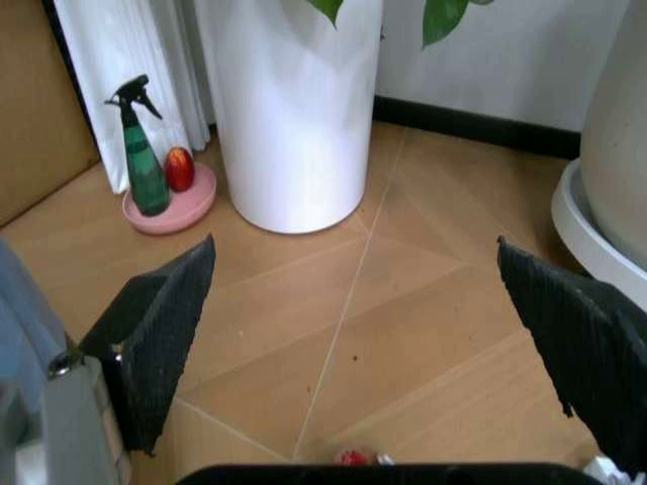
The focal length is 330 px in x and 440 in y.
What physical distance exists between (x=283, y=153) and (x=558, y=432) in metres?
0.556

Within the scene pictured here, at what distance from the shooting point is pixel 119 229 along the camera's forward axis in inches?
29.18

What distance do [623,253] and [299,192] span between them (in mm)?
565

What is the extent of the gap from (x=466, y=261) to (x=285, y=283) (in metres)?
0.374

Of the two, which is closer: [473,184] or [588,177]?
[588,177]

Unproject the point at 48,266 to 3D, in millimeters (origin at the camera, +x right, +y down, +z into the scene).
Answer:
(-569, 34, 672)

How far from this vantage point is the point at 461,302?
60.1cm

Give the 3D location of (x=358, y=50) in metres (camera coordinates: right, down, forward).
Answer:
(0.070, -0.262, 0.580)

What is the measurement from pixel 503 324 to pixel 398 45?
0.680 metres

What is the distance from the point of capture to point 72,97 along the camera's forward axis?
81.4 cm

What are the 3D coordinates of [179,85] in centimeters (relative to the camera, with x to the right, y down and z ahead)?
(-35.2, -30.0, 81.0)

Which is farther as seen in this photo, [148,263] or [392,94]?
[392,94]

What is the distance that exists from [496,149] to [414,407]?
71.5cm

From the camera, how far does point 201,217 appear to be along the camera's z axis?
0.763m

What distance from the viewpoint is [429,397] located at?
19.35 inches

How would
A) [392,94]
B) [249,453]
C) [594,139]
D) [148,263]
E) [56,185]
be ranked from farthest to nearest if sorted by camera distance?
[392,94] > [56,185] > [148,263] > [594,139] > [249,453]

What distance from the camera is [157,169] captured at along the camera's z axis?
735mm

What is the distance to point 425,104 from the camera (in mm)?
998

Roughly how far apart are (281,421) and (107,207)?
622mm

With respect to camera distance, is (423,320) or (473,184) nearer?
(423,320)

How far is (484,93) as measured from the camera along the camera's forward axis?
3.019ft

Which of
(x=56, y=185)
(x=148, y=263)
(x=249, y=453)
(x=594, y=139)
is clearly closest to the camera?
(x=249, y=453)

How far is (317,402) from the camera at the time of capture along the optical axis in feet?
1.606
